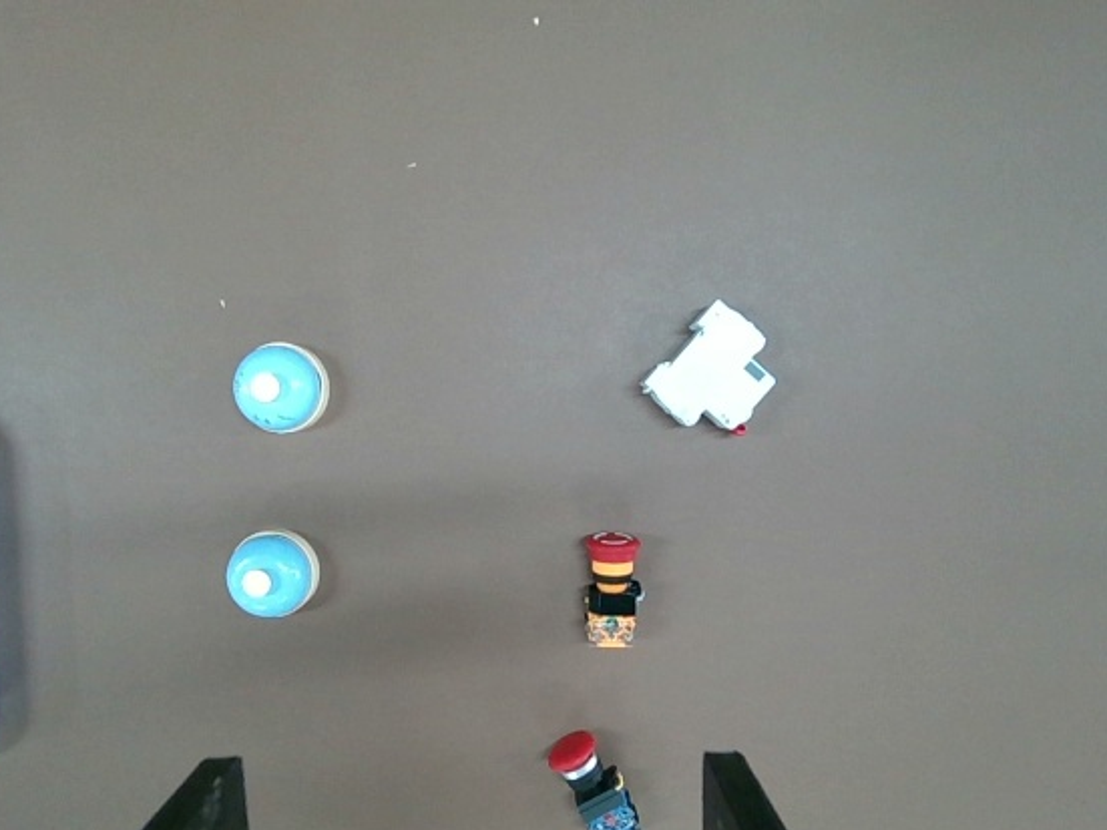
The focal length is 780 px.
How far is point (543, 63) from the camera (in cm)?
53.1
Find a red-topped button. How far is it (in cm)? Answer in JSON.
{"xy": [575, 748], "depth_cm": 56.5}
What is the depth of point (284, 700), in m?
0.59
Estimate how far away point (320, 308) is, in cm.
55.5
